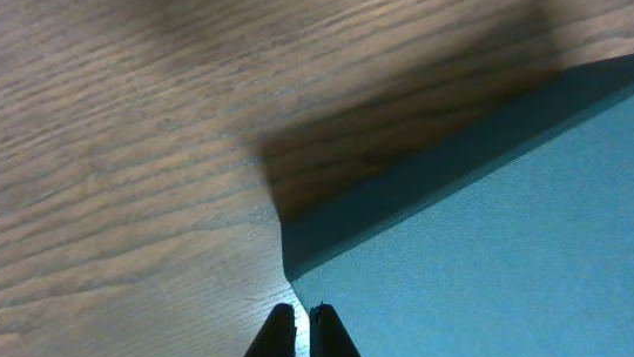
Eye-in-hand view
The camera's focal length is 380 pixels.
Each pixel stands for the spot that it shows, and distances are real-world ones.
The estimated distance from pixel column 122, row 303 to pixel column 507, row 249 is 9 inches.
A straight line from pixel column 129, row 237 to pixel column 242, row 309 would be 3 inches long.
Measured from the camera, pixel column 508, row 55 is 9 inches away.
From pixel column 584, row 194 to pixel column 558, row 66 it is 5 inches.
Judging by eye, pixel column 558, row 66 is 10 inches from the camera.
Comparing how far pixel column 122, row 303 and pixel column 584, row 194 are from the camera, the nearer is pixel column 584, row 194.
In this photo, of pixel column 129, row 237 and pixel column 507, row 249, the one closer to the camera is pixel column 507, row 249.
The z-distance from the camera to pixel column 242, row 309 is 10 inches.
